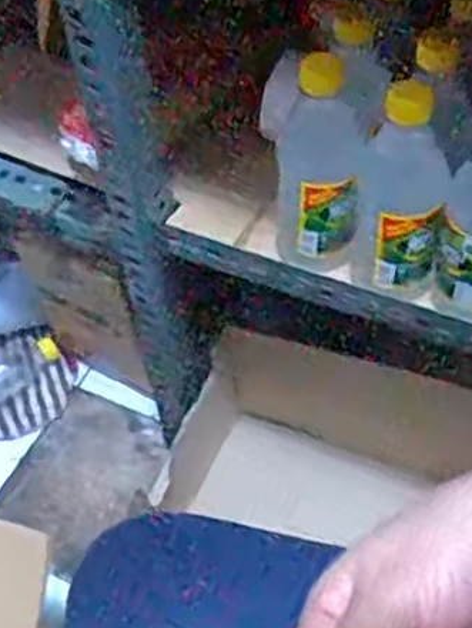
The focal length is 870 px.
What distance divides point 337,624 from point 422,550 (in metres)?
0.039

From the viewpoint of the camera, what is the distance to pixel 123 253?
0.742 m

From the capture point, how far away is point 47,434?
1.062 m

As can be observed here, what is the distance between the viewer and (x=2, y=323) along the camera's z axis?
1084 millimetres

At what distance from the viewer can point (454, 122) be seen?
1.710 feet

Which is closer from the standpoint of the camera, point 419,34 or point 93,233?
point 419,34

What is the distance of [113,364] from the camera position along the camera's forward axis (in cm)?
108.9

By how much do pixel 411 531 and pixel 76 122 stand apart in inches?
19.50

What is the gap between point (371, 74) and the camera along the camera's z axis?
0.519m

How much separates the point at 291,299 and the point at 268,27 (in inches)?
9.23

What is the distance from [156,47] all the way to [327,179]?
14.9 centimetres

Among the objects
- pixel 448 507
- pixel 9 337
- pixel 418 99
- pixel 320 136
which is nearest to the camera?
pixel 448 507

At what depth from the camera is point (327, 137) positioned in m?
0.581

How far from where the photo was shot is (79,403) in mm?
1078

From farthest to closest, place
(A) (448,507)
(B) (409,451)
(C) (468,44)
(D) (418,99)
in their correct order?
(B) (409,451) > (D) (418,99) > (C) (468,44) > (A) (448,507)

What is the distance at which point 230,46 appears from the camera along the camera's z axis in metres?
0.545

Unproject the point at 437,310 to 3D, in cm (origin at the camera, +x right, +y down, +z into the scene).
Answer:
(14.3, -0.3, 61.4)

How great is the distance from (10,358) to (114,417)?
144mm

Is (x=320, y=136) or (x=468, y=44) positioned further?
(x=320, y=136)

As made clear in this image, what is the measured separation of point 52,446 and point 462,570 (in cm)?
80.9

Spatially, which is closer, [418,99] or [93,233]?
[418,99]

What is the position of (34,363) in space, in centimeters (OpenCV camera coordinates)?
(-24.3, 5.8, 107.6)

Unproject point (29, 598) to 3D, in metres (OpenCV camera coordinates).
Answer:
(-0.151, 0.207, 0.666)
